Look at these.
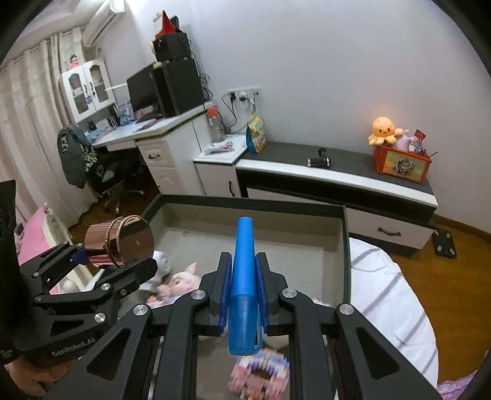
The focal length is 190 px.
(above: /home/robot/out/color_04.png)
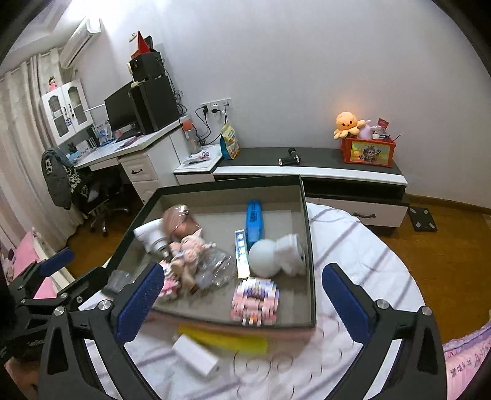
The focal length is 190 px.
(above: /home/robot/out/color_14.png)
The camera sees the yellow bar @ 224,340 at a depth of 162 millimetres.
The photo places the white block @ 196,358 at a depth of 139 millimetres.
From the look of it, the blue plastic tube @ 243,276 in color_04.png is 97 millimetres from the camera.
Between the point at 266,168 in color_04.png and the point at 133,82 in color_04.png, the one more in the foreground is the point at 266,168 in color_04.png.
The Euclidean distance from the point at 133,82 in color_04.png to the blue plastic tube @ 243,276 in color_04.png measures 1810 millimetres.
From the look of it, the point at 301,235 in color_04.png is 245 millimetres from the camera.
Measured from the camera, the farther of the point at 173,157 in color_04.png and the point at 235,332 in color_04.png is the point at 173,157 in color_04.png.
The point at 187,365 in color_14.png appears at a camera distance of 157 millimetres.
